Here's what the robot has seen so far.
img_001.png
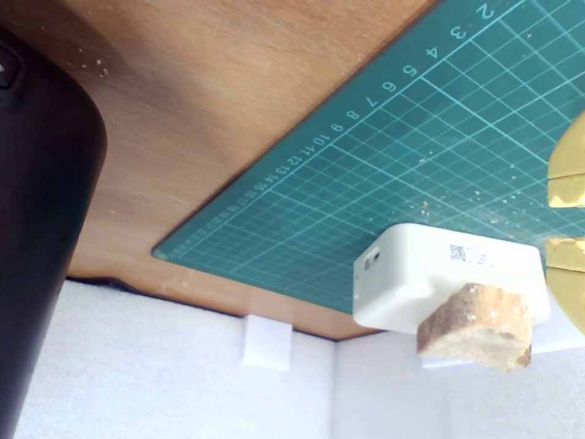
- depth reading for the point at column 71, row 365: 52.5 cm
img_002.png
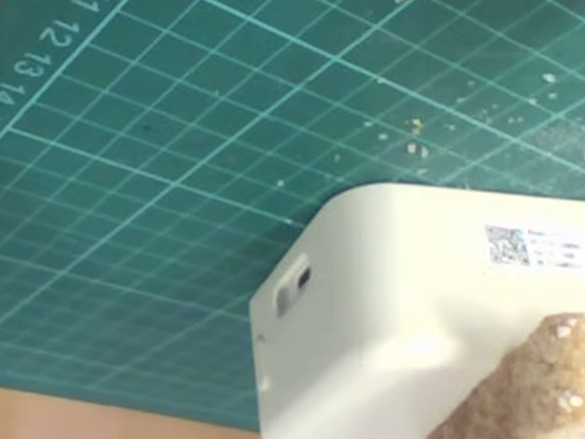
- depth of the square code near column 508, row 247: 33.0 cm
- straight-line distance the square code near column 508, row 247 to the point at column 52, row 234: 15.6 cm
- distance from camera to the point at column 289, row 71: 27.2 cm
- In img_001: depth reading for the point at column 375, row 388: 64.5 cm
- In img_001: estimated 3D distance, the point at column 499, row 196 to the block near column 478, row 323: 9.5 cm
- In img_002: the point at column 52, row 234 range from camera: 33.4 cm
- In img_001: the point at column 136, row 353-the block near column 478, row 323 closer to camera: the block near column 478, row 323
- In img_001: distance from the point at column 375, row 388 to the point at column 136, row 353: 33.0 cm
